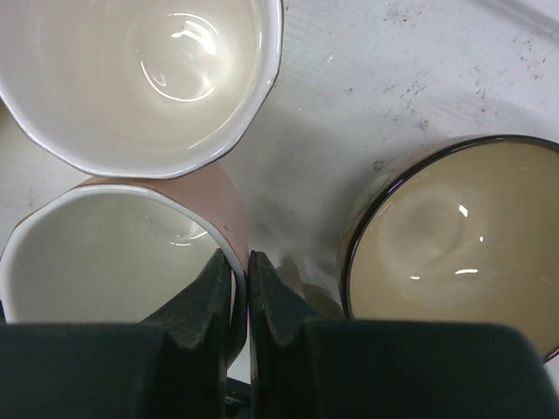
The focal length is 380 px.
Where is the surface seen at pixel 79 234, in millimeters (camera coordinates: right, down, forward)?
(-74, 9, 134)

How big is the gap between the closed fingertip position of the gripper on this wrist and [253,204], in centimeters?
8.4

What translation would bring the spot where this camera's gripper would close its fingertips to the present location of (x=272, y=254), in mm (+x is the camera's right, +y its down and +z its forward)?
(11, 10, 93)

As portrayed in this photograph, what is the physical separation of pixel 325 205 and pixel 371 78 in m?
0.077

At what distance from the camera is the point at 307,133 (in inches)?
8.69

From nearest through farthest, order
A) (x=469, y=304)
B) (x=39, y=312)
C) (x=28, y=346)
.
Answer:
(x=28, y=346) → (x=39, y=312) → (x=469, y=304)

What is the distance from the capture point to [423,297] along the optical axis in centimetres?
23.8

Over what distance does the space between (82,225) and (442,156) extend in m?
0.146

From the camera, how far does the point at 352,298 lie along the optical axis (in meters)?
0.188

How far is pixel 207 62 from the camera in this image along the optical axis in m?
0.198

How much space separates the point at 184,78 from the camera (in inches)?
7.86

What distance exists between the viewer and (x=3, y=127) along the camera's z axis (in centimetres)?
20.1

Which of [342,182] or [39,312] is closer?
[39,312]

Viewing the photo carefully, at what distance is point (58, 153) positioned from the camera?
102 mm

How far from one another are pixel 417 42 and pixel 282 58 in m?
0.074

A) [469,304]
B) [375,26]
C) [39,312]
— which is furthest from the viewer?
[469,304]

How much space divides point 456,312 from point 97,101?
21.8cm

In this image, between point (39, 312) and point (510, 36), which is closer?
point (39, 312)

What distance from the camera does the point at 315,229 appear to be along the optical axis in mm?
239

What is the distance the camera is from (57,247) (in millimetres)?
125

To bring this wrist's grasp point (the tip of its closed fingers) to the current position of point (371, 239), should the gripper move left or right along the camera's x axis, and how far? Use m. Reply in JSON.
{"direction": "right", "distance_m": 0.070}

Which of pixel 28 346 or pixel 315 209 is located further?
pixel 315 209

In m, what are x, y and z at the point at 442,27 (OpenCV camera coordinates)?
(0.088, -0.099, 0.211)

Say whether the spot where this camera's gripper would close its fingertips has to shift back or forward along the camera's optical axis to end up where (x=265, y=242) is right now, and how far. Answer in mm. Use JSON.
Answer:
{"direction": "forward", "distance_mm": 90}

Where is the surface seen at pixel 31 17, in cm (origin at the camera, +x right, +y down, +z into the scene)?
(-7.1, -5.5, 10.1)

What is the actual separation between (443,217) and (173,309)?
0.192 m

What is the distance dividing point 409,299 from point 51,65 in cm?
21.8
